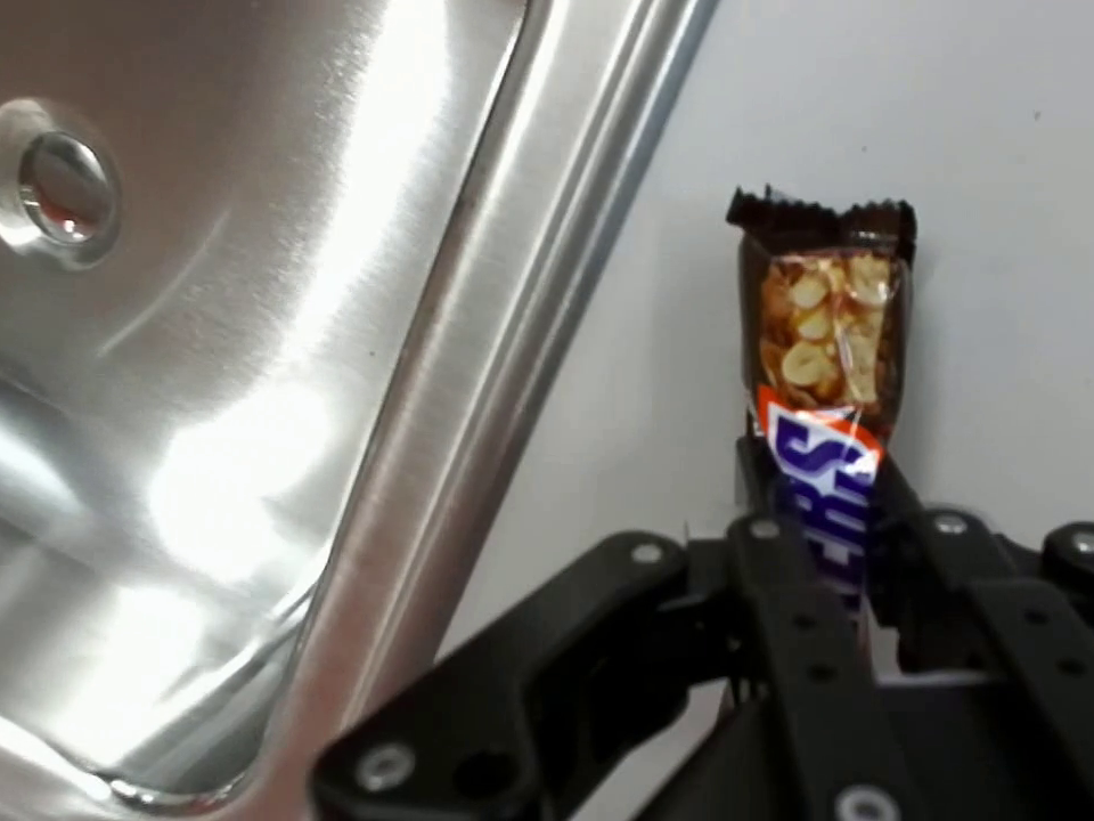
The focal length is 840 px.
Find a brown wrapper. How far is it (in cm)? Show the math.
Location: (826, 260)
Opposite edges: (807, 408), (823, 207)
Size in the image = √((823 − 807)² + (408 − 207)²) = 202 px
Actual size ≈ 3.7 cm
Depth = focal length × actual size / size in the image = 840 × 3.7 / 202 = 15.4 cm
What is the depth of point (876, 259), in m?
0.147
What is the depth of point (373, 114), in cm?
29.8
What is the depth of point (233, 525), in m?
0.340
